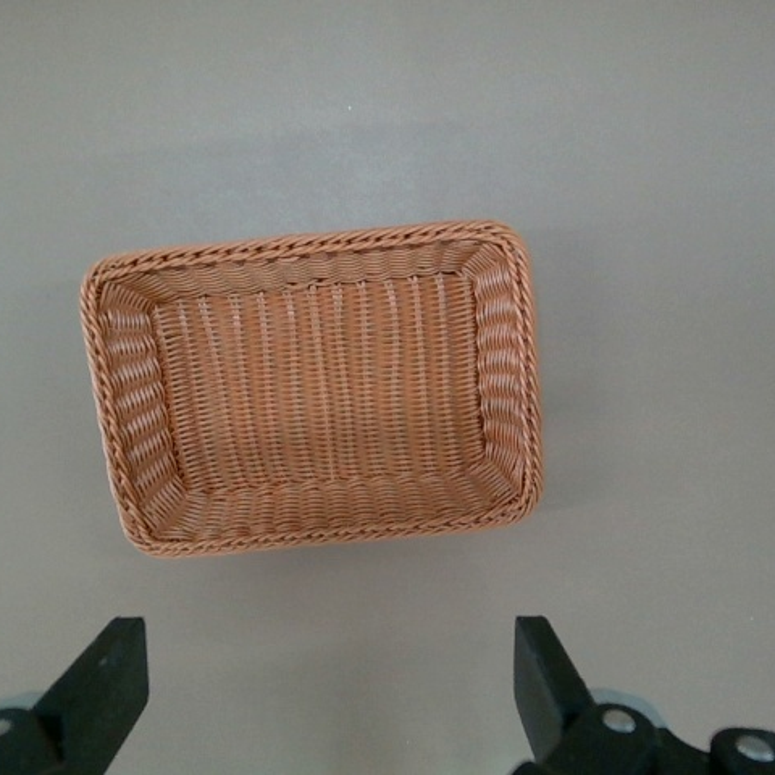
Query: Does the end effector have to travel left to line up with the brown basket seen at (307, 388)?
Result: Yes
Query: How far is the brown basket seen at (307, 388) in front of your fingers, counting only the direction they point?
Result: 38.0 cm
